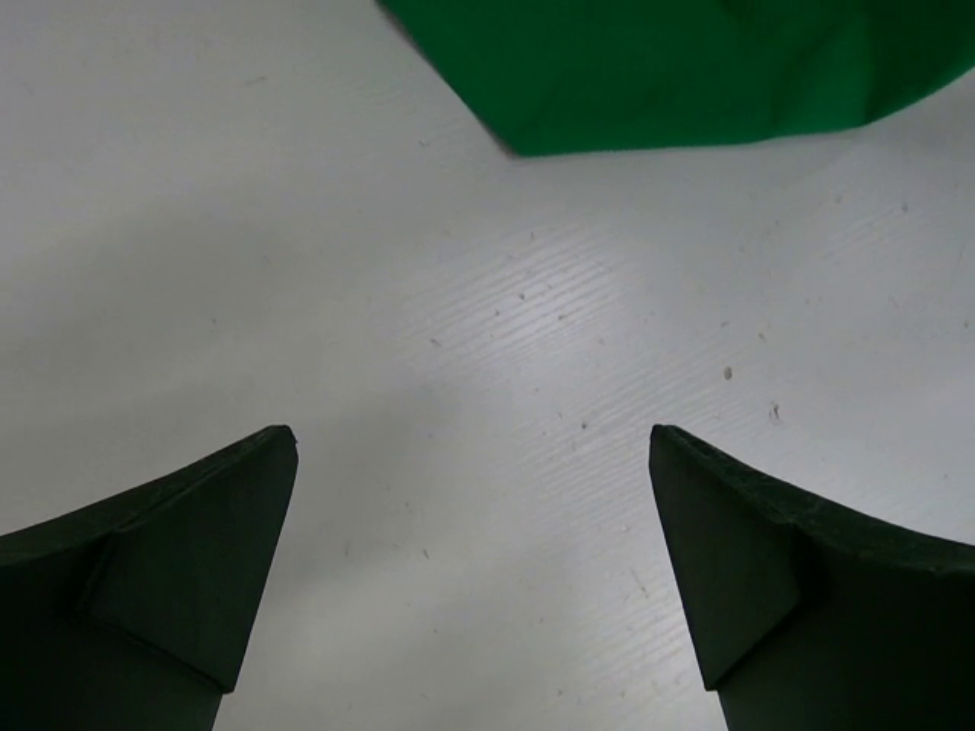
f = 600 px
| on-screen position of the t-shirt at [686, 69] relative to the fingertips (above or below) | Above |
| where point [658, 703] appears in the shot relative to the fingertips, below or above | Below |
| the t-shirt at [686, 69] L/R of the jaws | Right |
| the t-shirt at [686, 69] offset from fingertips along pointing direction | 21.4 centimetres |
